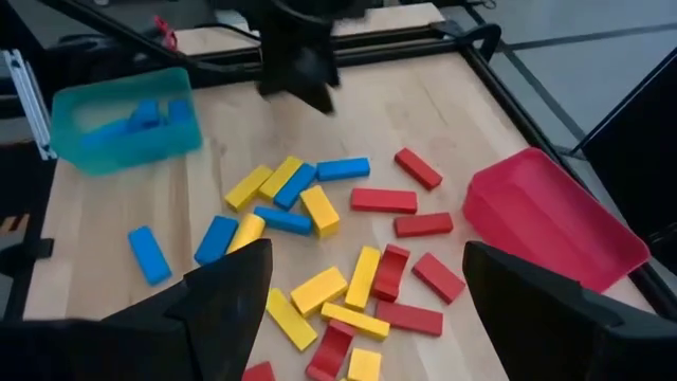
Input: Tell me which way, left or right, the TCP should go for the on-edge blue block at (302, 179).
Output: Left
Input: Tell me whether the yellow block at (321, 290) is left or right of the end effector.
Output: Left
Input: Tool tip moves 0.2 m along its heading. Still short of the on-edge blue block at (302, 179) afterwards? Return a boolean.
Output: True
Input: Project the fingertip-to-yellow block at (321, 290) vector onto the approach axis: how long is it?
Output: 0.229 m
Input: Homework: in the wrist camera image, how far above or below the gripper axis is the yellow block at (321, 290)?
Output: 0.184 m down
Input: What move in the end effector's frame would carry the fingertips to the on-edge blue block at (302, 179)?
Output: 0.064 m left, 0.098 m down, 0.370 m forward
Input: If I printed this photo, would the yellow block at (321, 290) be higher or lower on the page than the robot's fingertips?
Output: Lower
